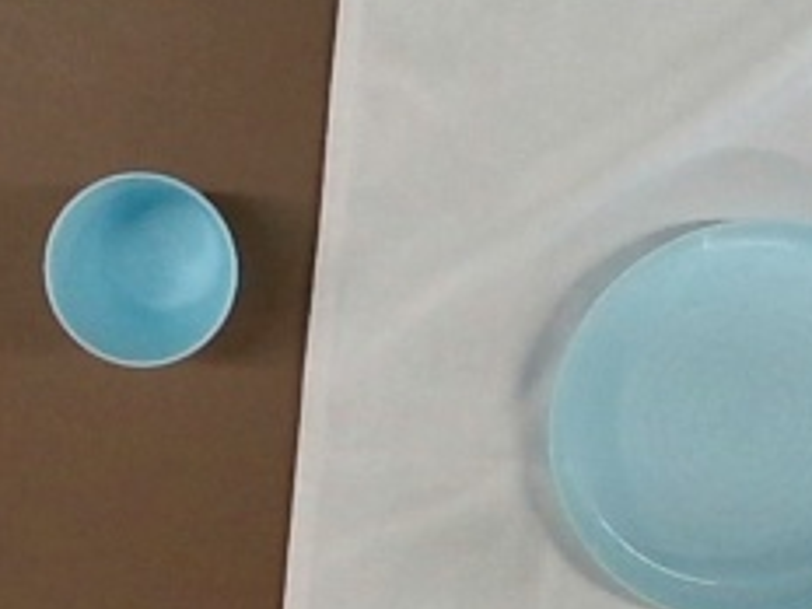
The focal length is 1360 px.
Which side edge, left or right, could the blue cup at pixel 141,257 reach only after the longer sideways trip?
right
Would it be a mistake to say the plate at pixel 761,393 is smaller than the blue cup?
yes
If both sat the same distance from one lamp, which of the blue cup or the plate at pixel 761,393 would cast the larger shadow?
the plate
